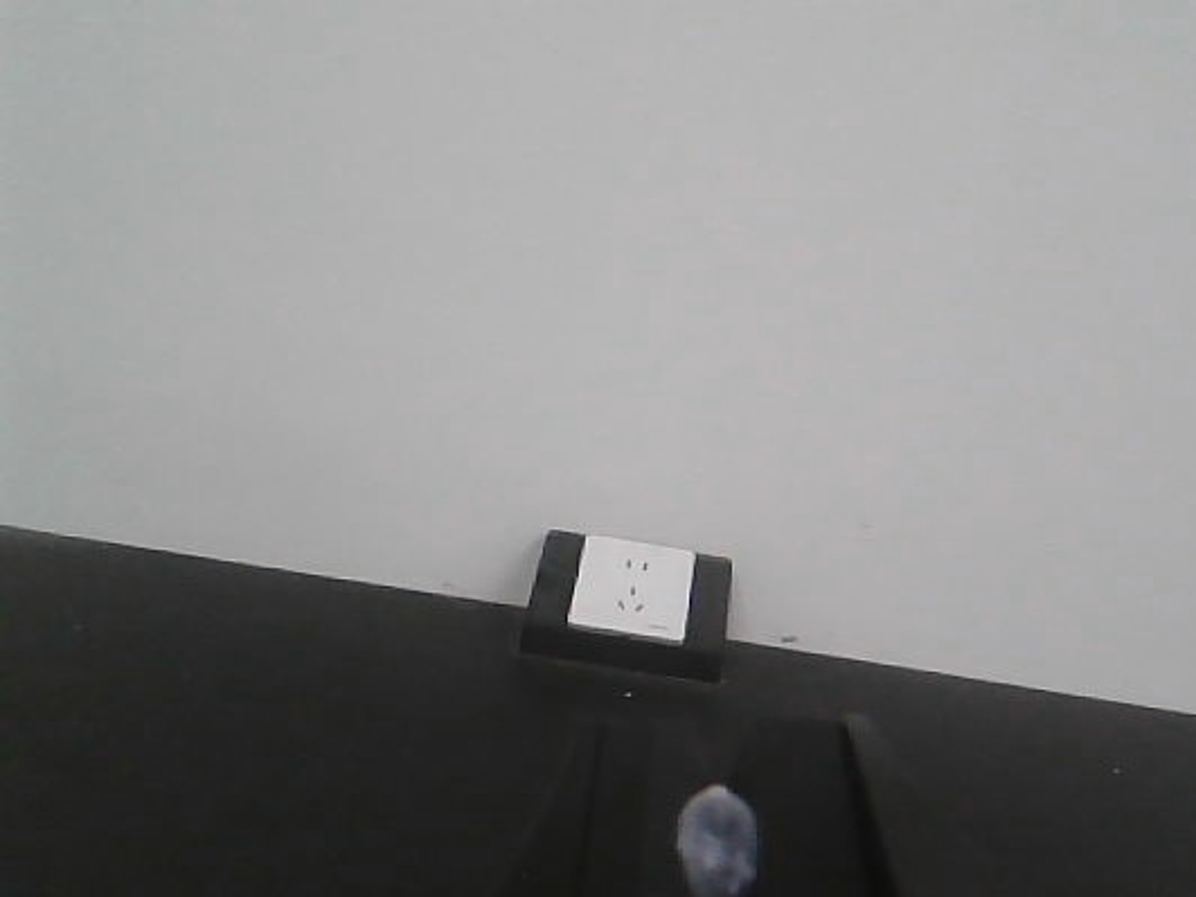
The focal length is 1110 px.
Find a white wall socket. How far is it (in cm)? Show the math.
Position in the image: (634, 584)
Edge pixels: (576, 579), (687, 597)
Size in the image = sqrt((687 - 576)^2 + (597 - 579)^2) = 112 px
True size: about 8.4 cm
Distance = focal length * true size / size in the image = 1110 * 8.4 / 112 = 83.2 cm
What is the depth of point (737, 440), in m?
0.851
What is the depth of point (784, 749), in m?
0.111
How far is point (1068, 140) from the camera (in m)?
0.794
